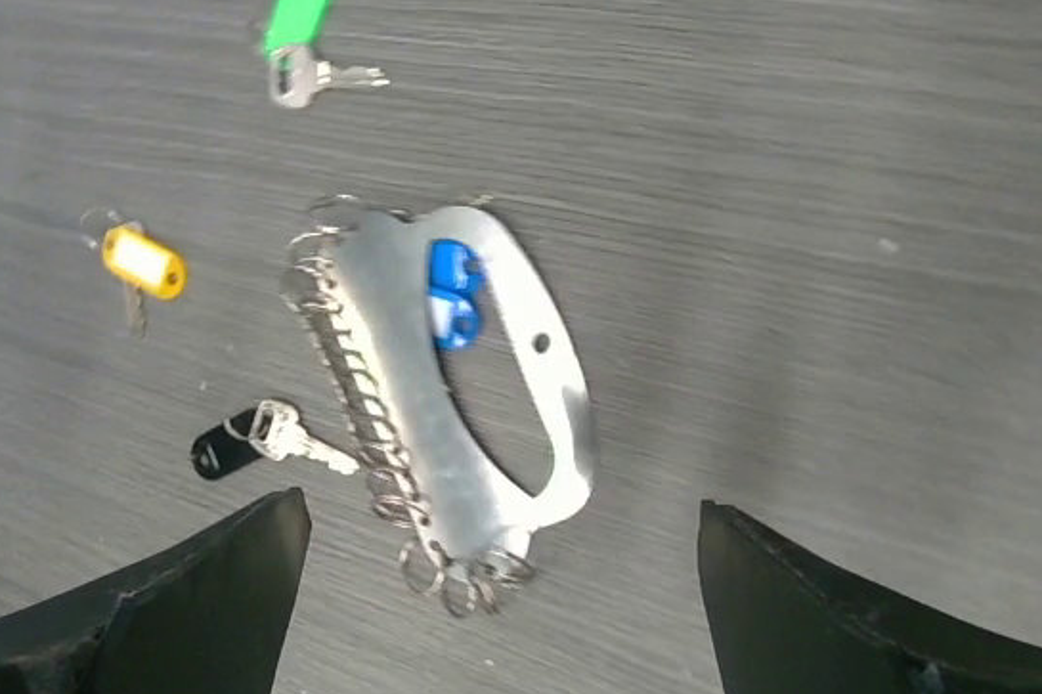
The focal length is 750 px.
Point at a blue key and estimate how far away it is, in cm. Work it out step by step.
Pixel: (455, 318)
Edges: (455, 293), (455, 348)
Apparent size = 348 - 293 = 55 px
Real size ≈ 2.1 cm
Distance from the camera = focal length × real size / apparent size = 750 × 2.1 / 55 = 28.6 cm
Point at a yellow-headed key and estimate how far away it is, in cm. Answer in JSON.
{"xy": [146, 264], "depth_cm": 33.7}
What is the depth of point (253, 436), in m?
0.322
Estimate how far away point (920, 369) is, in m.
0.230
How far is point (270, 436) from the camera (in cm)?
31.9
